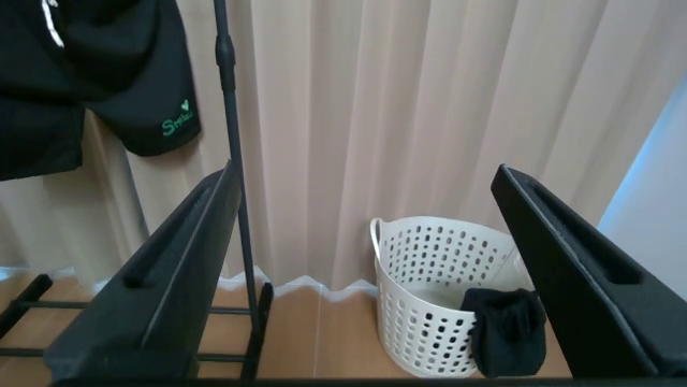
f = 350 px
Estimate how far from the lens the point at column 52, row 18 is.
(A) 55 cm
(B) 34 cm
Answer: (A) 55 cm
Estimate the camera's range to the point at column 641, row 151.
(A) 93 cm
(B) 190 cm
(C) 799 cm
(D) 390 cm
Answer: (A) 93 cm
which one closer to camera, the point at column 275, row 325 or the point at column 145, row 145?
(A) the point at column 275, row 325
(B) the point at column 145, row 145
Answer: (B) the point at column 145, row 145
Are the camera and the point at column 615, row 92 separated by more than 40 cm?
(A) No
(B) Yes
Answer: (B) Yes
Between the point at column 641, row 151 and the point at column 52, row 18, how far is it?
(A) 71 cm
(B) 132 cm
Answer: (B) 132 cm
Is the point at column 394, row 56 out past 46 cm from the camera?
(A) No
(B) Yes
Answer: (B) Yes
